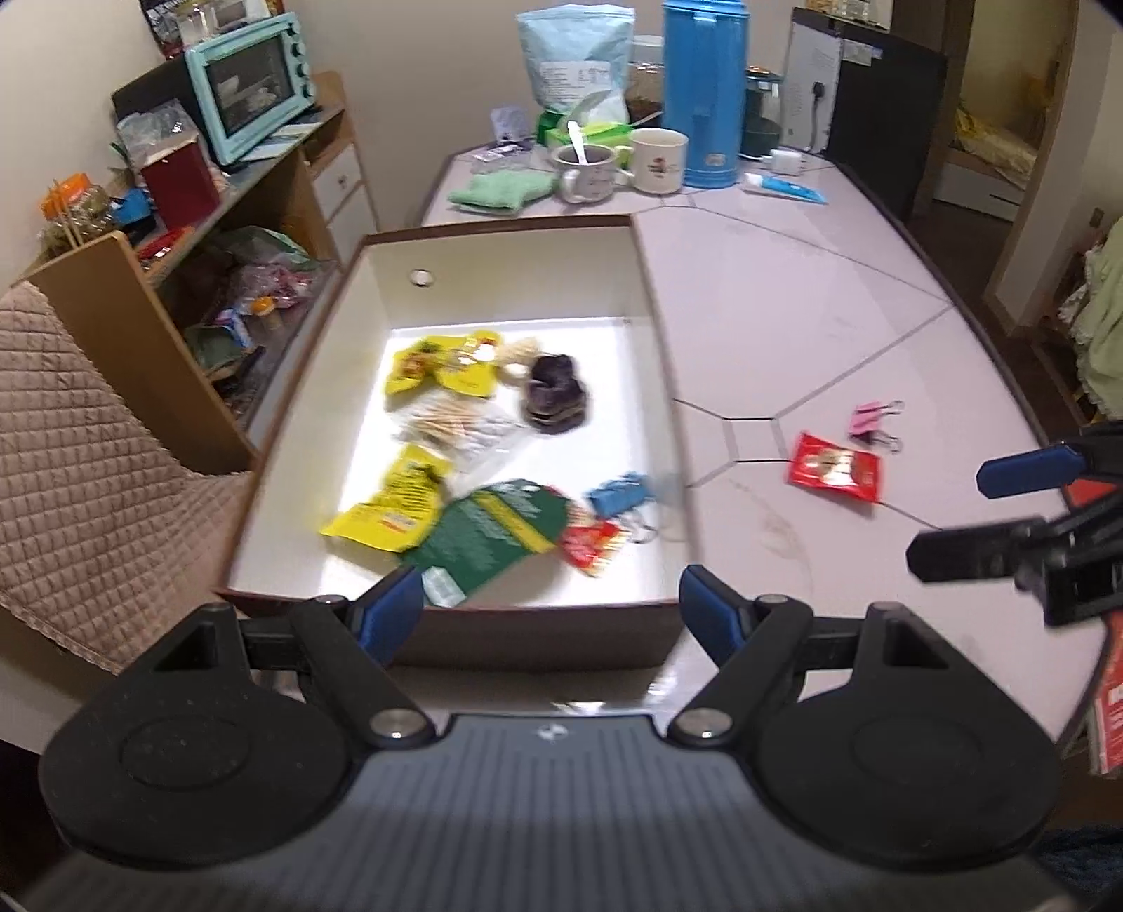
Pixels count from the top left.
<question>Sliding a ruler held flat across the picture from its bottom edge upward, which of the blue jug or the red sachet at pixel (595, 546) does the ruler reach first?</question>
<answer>the red sachet</answer>
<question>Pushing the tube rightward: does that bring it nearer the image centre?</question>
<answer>no</answer>
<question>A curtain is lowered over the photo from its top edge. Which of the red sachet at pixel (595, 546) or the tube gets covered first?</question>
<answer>the tube</answer>
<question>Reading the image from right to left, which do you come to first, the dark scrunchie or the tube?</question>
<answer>the tube</answer>
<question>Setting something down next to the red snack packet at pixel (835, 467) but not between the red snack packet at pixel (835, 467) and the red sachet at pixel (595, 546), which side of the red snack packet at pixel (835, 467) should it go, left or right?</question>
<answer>right</answer>
